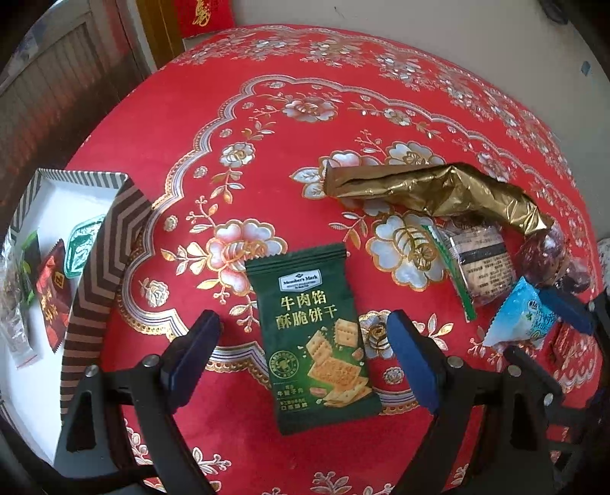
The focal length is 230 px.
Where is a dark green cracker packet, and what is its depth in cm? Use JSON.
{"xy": [317, 338], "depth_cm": 10.8}
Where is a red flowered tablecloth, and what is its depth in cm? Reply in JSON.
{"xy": [305, 114], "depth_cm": 18.2}
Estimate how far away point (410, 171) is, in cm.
12.1
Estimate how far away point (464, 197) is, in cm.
12.2
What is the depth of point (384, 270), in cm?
13.2
